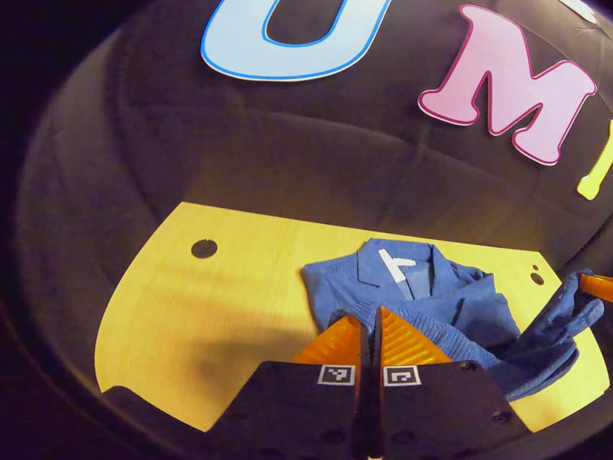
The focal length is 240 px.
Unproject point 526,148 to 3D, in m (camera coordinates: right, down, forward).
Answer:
(0.426, -0.195, 0.292)

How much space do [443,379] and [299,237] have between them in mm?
464

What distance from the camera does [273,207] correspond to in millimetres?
542

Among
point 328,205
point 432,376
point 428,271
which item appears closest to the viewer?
point 432,376

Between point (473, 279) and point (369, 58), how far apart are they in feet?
1.787

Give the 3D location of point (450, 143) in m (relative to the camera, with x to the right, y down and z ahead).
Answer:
(0.255, -0.187, 0.349)

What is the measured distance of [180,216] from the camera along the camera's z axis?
533 mm

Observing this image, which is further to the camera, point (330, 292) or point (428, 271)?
point (428, 271)

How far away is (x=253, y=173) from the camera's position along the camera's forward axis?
477 millimetres

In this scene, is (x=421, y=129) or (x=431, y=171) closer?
(x=421, y=129)

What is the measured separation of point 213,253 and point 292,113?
1.068ft

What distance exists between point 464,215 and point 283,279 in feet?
1.457

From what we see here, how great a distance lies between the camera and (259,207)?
549mm

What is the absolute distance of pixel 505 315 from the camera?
12.04 inches

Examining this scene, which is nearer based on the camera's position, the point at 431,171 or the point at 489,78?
the point at 489,78

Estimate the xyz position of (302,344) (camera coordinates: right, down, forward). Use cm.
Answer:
(-1.5, 18.8, 31.1)

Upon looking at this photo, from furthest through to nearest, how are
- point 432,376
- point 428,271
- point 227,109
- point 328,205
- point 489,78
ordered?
point 328,205 → point 428,271 → point 227,109 → point 489,78 → point 432,376

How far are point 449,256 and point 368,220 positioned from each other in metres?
0.228

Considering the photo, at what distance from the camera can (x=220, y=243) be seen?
1.555 ft

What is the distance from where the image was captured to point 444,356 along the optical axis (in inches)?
2.95

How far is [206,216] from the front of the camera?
0.544 meters

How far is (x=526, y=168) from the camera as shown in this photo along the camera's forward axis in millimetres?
327

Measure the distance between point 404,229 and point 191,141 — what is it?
545 millimetres
